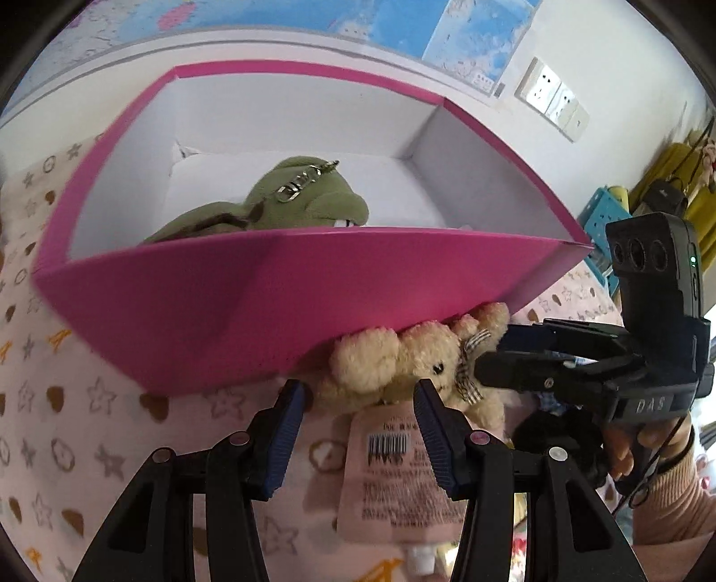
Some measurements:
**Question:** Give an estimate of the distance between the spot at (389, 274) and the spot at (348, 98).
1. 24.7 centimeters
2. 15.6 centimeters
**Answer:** 1

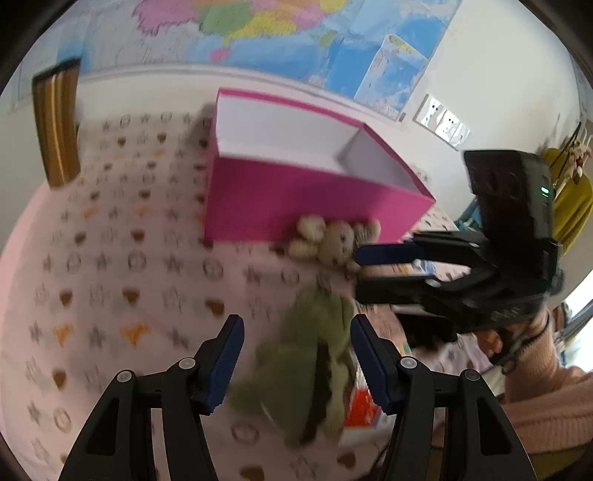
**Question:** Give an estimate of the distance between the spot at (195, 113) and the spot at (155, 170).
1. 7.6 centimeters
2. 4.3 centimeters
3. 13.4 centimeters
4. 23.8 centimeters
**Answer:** 3

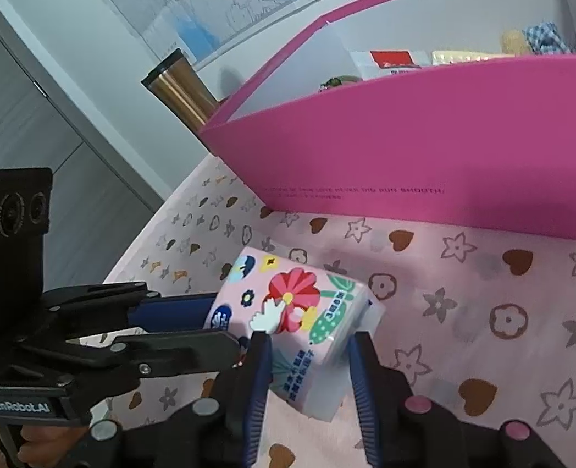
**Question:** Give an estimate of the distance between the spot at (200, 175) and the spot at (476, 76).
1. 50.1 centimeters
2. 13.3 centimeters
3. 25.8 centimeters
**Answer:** 1

